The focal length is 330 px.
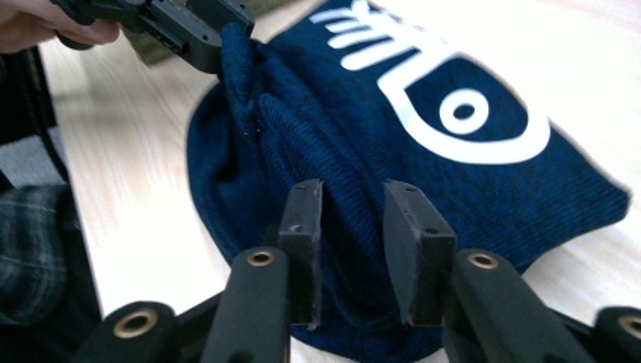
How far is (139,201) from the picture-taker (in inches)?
8.69

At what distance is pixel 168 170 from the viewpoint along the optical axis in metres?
0.23

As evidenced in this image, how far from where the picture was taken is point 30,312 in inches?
9.97

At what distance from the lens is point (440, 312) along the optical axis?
72mm

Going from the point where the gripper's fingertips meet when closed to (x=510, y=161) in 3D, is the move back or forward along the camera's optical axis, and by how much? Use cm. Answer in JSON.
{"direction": "forward", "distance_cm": 2.6}

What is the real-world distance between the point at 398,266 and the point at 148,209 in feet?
0.62

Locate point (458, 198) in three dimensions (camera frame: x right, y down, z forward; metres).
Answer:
(0.053, 0.007, 0.126)

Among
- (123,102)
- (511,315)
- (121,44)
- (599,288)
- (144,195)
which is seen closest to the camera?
(511,315)

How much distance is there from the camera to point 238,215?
168 mm

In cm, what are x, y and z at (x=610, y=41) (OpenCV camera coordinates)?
(21.5, -10.3, 24.2)

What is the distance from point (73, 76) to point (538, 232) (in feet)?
1.37

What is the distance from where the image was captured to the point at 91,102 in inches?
11.91

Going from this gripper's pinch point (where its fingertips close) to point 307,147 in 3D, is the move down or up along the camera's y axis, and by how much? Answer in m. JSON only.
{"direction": "up", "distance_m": 0.018}

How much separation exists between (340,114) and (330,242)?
68 mm

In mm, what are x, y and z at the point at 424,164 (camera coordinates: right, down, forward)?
(44, -7, 140)

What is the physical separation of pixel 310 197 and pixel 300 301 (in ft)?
0.09

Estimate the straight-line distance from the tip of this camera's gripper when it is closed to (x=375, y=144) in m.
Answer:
0.03

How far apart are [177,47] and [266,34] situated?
168 millimetres

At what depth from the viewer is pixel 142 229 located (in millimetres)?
207

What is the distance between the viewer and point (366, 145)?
13.5cm

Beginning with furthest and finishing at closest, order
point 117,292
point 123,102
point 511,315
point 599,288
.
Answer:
1. point 123,102
2. point 117,292
3. point 599,288
4. point 511,315

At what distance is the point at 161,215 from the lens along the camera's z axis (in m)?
0.21

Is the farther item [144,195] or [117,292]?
[144,195]

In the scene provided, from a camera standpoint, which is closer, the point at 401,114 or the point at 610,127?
the point at 401,114

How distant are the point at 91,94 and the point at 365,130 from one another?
11.76 inches

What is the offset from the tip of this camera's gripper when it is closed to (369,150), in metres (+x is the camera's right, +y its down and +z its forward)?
(0.011, -0.019, 0.021)
